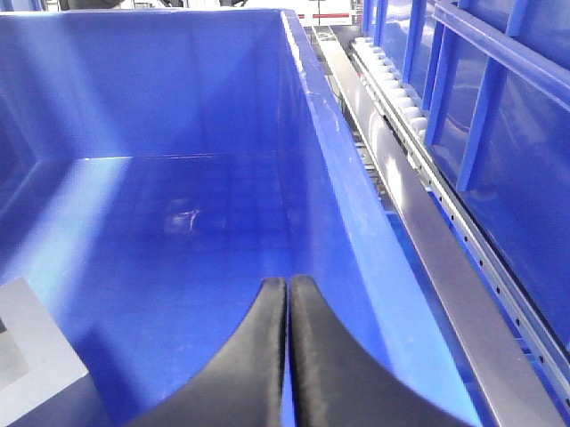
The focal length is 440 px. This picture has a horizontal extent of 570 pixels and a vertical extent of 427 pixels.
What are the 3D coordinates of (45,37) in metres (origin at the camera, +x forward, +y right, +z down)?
(0.459, -0.246, -0.167)

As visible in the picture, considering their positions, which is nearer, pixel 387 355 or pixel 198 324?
pixel 387 355

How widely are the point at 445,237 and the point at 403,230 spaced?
0.048 m

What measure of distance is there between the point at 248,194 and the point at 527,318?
28.4cm

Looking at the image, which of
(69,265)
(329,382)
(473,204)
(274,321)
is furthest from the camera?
(473,204)

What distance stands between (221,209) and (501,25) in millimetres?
313

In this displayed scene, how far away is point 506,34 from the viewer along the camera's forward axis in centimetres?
37.7

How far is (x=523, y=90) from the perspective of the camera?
1.184 feet

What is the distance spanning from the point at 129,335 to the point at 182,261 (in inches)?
3.28

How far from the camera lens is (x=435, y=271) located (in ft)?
1.183

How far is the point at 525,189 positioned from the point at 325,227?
229mm

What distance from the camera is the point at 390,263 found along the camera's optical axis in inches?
6.16

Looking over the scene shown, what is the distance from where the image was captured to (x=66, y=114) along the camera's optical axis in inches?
20.03

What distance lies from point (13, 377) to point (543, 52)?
1.355 ft

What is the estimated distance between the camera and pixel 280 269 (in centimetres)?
38.7

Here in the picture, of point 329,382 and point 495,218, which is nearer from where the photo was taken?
point 329,382

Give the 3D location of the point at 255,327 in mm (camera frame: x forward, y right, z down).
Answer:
(89, -6, 26)

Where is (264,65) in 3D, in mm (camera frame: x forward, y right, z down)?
(492, -22, -149)

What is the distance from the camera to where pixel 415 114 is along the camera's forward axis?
66.2cm

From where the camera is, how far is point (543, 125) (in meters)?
0.338

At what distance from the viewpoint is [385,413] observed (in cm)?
6.0

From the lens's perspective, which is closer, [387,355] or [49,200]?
[387,355]

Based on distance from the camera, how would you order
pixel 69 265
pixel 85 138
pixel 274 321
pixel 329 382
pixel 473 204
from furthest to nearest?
1. pixel 85 138
2. pixel 473 204
3. pixel 69 265
4. pixel 274 321
5. pixel 329 382
